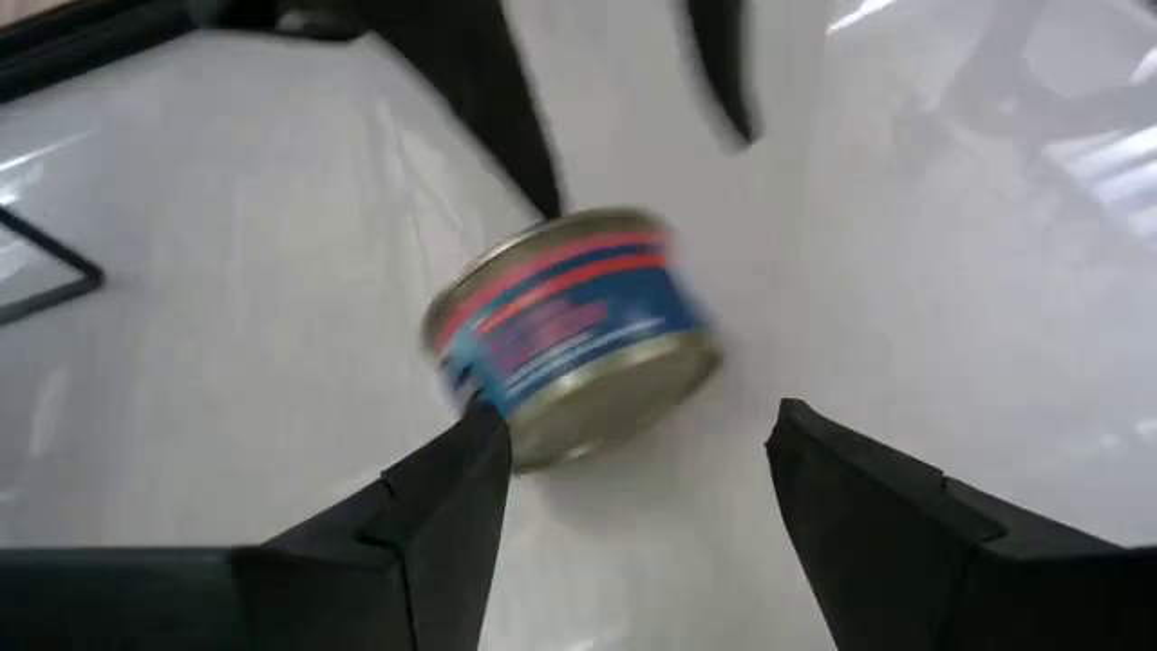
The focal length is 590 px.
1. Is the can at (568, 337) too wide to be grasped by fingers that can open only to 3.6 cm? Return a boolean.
True
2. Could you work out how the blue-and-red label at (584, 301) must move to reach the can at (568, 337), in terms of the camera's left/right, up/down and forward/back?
0.4 cm left / 0.9 cm down / 0.3 cm back.
